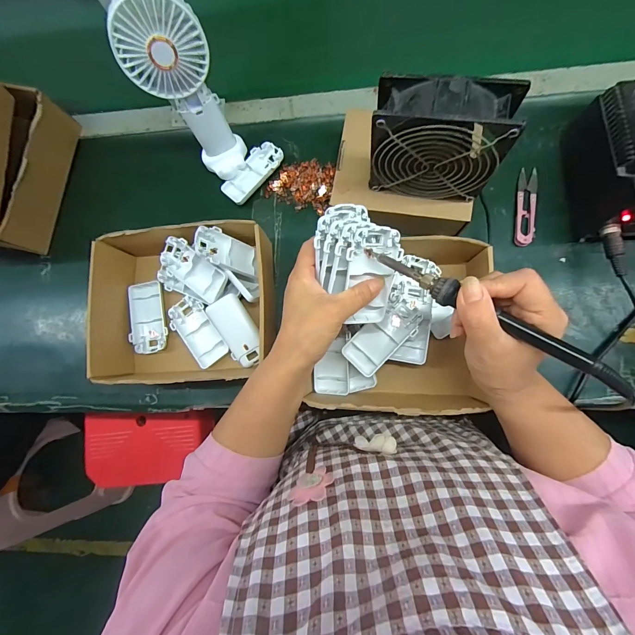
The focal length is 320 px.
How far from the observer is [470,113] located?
25.2 cm

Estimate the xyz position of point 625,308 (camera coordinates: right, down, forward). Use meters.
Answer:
(0.364, -0.011, 0.373)

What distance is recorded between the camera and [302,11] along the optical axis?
1.873 ft

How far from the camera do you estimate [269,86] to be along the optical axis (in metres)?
0.632

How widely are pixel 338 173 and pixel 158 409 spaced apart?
0.387 m

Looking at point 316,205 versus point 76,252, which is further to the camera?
point 76,252

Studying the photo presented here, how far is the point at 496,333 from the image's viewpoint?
23.2cm

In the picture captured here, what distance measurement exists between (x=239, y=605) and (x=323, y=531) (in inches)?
2.55

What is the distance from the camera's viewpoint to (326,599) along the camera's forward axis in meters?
0.182

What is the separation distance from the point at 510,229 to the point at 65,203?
2.069 feet

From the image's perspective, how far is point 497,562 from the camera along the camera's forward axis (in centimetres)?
19.4

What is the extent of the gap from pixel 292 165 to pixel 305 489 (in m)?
0.395

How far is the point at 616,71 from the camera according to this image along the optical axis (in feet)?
1.302

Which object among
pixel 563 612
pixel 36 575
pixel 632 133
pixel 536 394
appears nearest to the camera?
pixel 563 612

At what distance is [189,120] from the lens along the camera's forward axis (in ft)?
1.256

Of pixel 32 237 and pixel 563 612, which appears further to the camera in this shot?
pixel 32 237

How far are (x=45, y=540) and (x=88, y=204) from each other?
4.459 feet

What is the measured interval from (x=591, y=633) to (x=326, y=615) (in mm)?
137

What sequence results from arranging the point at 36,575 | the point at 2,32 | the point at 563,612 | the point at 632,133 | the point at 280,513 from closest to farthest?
the point at 563,612 < the point at 280,513 < the point at 632,133 < the point at 2,32 < the point at 36,575

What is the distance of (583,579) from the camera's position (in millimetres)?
186

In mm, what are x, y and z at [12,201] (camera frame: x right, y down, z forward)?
(-389, -149, 403)

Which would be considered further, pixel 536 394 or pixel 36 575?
pixel 36 575

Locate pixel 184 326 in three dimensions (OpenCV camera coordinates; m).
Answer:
(-0.180, 0.012, 0.427)
